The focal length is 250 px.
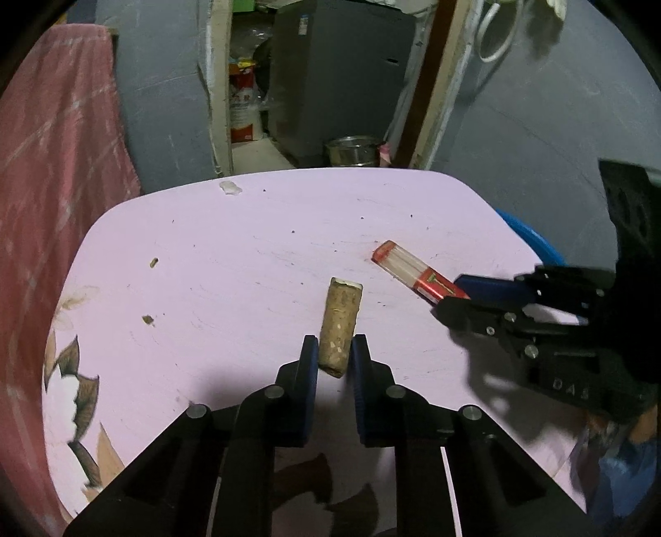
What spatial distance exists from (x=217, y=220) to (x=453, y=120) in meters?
0.932

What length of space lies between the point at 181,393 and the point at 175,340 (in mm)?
30

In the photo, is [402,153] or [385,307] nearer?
[385,307]

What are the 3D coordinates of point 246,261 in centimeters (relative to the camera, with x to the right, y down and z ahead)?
(-5.5, -1.1, 15.7)

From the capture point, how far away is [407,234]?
19.6 cm

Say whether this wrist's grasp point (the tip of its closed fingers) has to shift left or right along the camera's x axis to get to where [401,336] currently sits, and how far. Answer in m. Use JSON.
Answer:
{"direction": "right", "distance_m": 0.040}

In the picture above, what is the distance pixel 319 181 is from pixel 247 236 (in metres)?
0.096

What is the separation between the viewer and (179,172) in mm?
520

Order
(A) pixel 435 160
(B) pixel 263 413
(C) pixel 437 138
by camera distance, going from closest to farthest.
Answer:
(B) pixel 263 413, (C) pixel 437 138, (A) pixel 435 160

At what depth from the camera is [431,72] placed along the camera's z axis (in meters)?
0.614

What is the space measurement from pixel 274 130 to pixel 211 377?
142.0cm

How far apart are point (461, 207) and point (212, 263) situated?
0.244 metres

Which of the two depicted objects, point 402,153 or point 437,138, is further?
point 402,153

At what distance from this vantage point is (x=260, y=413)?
2.65 inches

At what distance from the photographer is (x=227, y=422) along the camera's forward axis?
66mm

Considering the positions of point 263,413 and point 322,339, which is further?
point 322,339

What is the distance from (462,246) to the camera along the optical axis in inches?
7.82

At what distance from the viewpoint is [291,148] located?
43.01 inches

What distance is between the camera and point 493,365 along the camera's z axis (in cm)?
12.9

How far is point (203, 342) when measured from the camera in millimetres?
119

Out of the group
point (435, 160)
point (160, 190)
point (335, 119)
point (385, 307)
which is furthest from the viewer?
point (335, 119)

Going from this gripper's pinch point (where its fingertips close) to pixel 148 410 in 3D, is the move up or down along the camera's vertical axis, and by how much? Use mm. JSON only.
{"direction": "down", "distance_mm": 31}

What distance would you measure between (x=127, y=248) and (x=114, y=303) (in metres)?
0.050

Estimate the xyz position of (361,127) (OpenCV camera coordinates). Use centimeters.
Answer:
(13.8, -70.6, 103.1)

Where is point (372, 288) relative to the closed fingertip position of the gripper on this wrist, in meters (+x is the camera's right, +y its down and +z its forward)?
(0.026, -0.028, 0.027)

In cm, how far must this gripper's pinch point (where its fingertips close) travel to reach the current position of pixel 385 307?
4.1

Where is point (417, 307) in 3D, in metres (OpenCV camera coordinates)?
(0.053, 0.019, 0.152)
